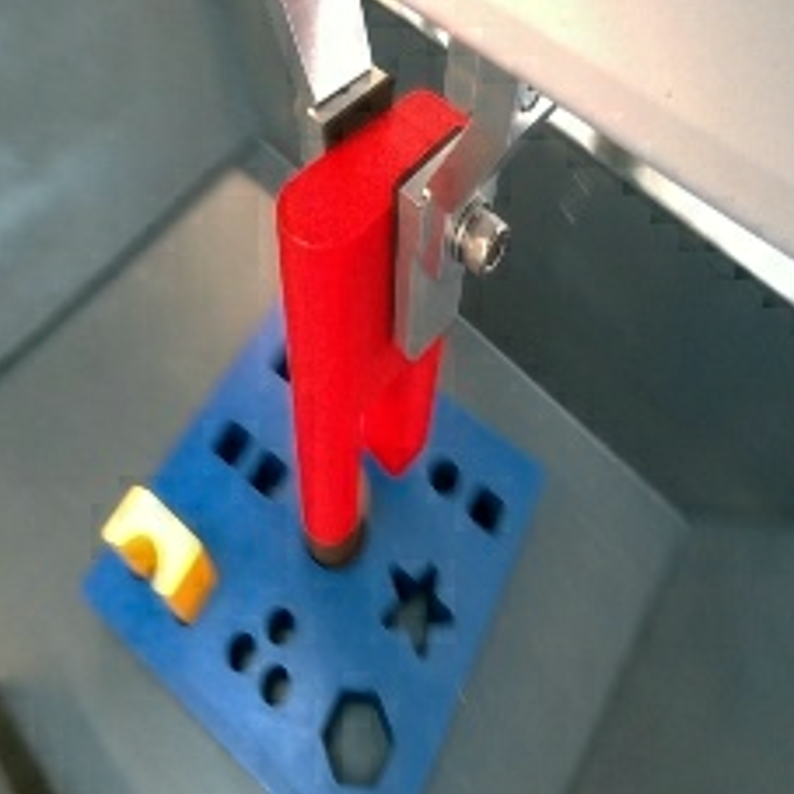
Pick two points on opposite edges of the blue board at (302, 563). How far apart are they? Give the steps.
True size ≈ 22.9 cm
Edge pixels: (161, 466), (467, 676)
Size in the image = √((467 − 161)² + (676 − 466)²) = 371 px
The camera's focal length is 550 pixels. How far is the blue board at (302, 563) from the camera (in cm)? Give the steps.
Depth = focal length × true size / size in the image = 550 × 22.9 / 371 = 33.9 cm
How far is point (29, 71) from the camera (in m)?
0.463
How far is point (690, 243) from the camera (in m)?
0.352
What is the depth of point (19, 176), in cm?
46.1
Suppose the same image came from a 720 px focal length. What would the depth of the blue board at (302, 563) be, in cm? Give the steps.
Depth = focal length × true size / size in the image = 720 × 22.9 / 371 = 44.4 cm
